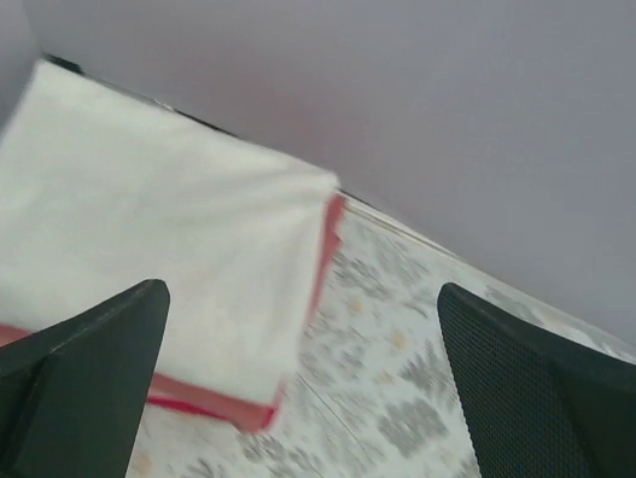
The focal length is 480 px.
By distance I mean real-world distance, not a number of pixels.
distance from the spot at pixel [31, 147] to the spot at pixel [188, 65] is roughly 7 in
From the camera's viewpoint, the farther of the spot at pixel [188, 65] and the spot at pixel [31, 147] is the spot at pixel [188, 65].
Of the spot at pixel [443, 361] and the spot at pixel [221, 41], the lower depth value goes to the spot at pixel [221, 41].
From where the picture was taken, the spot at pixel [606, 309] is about 22 in away.
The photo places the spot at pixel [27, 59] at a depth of 19 in.
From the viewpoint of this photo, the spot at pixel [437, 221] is 21 in away.
